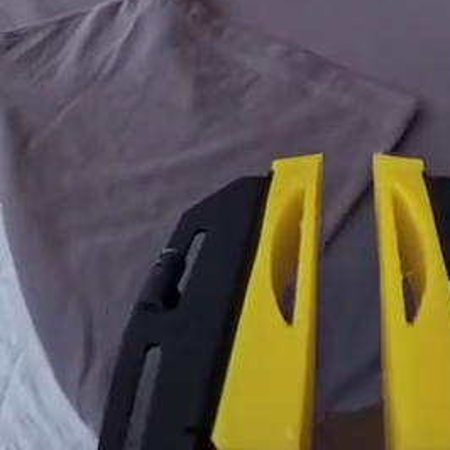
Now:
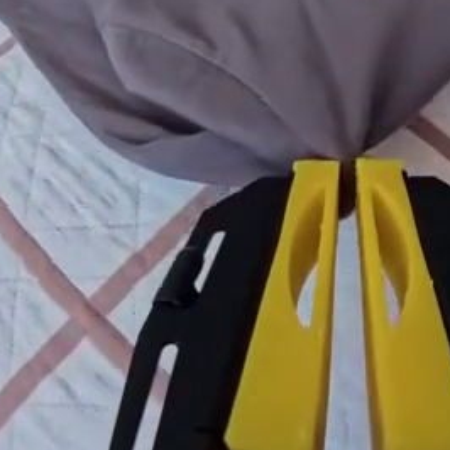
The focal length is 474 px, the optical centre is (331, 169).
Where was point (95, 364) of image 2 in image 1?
out of view
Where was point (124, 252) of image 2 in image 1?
out of view
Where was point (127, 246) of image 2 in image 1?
out of view
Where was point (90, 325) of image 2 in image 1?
out of view
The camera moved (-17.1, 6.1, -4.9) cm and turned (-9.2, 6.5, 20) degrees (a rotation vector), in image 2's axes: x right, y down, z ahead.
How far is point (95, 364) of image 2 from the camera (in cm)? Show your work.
Match in image 1: out of view, so can't triangulate
Estimated depth ≈ 20.3 cm
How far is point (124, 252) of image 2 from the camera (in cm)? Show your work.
Match in image 1: out of view, so can't triangulate
Estimated depth ≈ 23.1 cm
